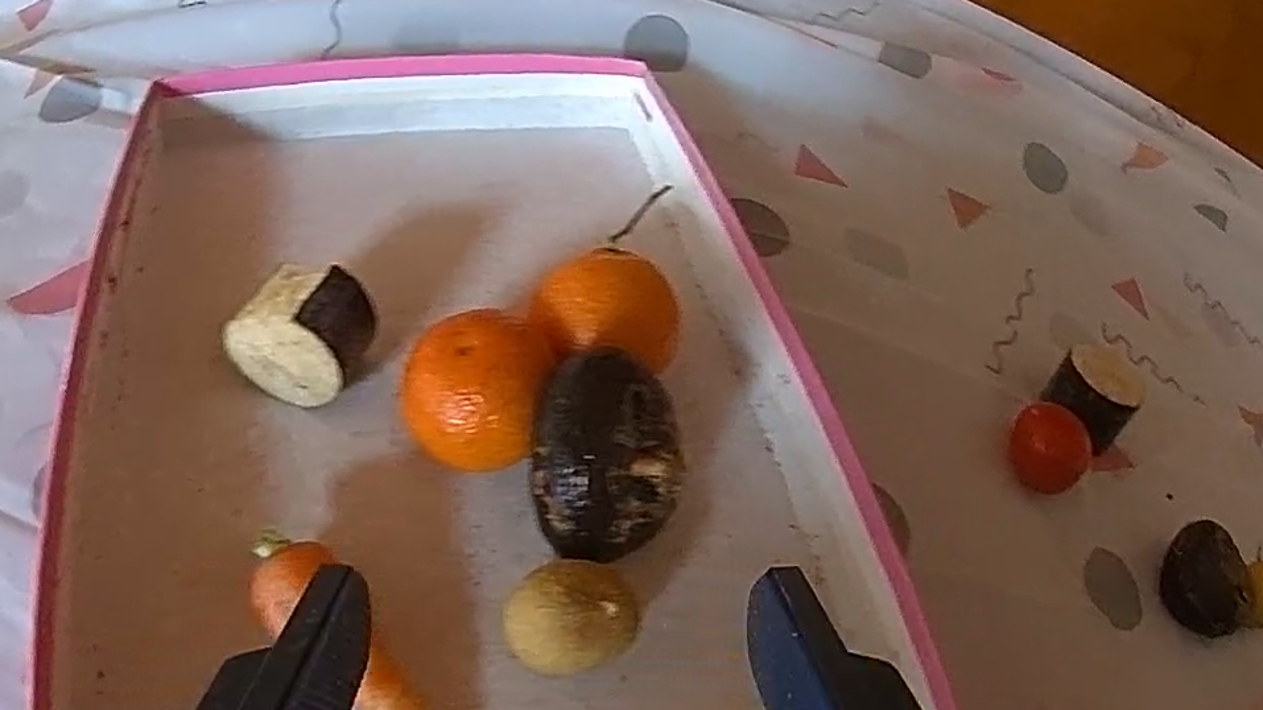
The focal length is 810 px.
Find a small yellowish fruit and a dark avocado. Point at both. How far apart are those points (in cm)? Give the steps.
Small yellowish fruit: at (570, 616), depth: about 15.9 cm
Dark avocado: at (606, 454), depth: about 17.1 cm
Gap across the image: about 3.3 cm
Depth gap = 17.1 - 15.9 = 1.2 cm
Distance = sqrt(gap across the image^2 + depth gap^2) = sqrt(3.3^2 + 1.2^2) = 3.5 cm
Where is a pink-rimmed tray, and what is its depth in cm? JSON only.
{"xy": [834, 432], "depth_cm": 19.4}
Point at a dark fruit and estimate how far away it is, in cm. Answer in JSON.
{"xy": [1200, 577], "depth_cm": 20.1}
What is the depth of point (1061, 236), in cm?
33.9
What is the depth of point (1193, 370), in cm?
30.0
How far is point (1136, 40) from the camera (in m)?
0.417
